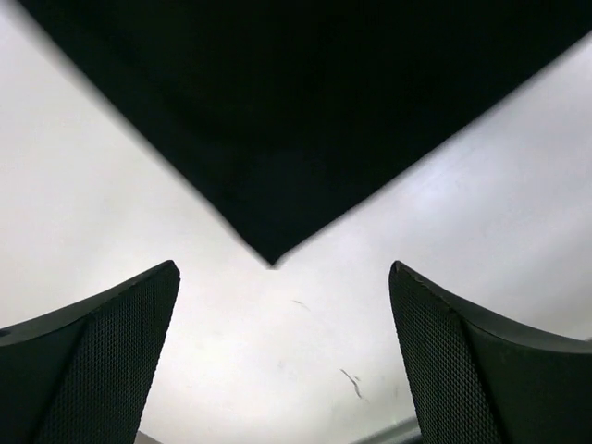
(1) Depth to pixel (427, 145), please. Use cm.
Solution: 21.7
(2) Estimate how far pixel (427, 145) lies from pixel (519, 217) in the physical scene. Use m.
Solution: 0.078
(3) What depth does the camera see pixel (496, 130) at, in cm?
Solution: 20.8
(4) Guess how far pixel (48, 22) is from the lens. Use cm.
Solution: 22.1
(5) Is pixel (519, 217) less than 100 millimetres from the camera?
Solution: no
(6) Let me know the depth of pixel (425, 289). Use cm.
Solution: 10.8
